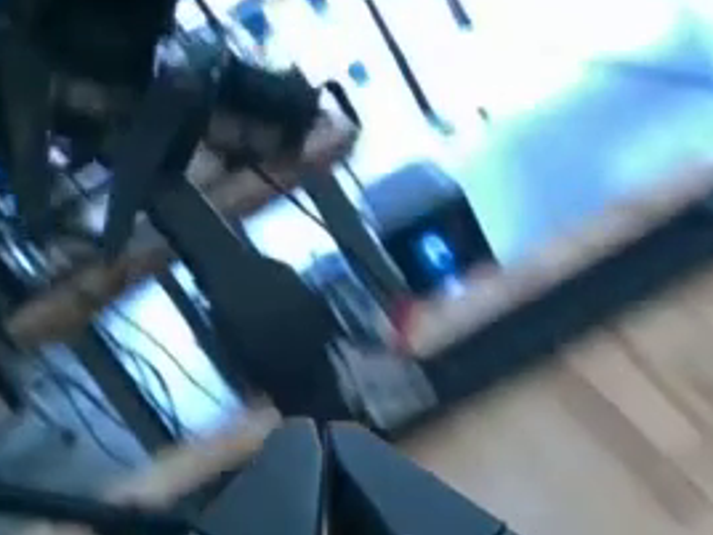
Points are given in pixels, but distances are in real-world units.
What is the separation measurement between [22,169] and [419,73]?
4.014m

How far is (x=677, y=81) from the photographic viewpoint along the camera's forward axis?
3.484 metres

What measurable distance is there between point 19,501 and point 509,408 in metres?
0.368

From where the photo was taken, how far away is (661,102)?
11.074 ft

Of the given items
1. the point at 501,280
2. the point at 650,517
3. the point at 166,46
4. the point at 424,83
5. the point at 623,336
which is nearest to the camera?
the point at 166,46

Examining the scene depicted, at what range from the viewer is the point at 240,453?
0.741 m

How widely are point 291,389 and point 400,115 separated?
363.9 centimetres

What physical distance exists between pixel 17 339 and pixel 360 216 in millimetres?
726

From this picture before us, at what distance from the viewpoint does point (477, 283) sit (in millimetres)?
818

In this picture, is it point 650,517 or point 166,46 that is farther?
point 650,517

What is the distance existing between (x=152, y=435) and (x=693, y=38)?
117.24 inches

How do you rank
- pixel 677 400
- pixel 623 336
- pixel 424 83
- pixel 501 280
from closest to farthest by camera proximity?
pixel 677 400
pixel 623 336
pixel 501 280
pixel 424 83

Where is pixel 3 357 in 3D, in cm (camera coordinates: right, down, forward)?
(-72.1, 18.4, 169.4)

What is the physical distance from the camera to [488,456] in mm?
597

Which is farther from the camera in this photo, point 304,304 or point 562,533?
point 304,304

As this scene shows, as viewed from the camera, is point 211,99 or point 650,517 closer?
point 211,99

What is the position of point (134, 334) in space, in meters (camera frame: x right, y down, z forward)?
(-0.477, 0.142, 1.811)

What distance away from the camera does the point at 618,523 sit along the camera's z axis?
1.611 feet

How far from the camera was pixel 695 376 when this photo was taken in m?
0.569

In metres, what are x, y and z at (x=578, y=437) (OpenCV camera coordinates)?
(0.140, 0.110, 0.569)

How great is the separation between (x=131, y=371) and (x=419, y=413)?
1213mm

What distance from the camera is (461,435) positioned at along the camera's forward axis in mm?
634

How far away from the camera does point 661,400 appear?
1.848 feet
